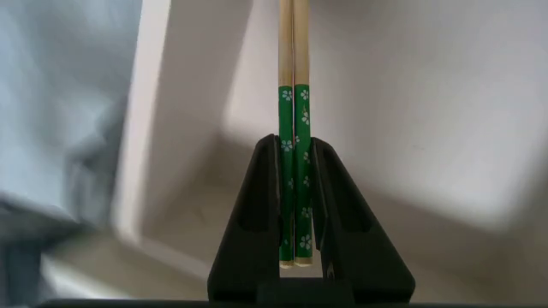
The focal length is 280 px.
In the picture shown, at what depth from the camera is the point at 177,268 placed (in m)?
0.20

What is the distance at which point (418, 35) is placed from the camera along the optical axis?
0.24 meters

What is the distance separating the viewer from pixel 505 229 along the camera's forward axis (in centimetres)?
26.6

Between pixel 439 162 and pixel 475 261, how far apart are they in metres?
0.11

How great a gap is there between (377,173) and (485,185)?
0.326ft

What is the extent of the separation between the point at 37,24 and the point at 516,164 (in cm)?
100.3

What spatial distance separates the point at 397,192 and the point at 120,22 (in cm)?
72.2

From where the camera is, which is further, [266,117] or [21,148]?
[21,148]

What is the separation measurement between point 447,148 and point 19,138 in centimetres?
110.0

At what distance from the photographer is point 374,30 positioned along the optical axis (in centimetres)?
25.0

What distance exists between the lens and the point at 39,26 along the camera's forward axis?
2.337ft

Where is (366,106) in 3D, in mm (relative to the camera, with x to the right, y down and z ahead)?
(92, -46, 276)

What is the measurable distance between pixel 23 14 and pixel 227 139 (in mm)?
786

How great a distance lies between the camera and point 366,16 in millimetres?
246

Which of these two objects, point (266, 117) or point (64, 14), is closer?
point (266, 117)

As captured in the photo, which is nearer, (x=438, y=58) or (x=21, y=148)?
(x=438, y=58)

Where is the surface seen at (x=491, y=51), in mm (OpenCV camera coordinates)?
(181, -84, 230)

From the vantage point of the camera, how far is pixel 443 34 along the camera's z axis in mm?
234

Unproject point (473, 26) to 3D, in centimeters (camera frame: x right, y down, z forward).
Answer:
(16.3, -10.3, 22.6)

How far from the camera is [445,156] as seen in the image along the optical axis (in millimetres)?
272

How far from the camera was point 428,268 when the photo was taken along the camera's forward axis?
280 millimetres
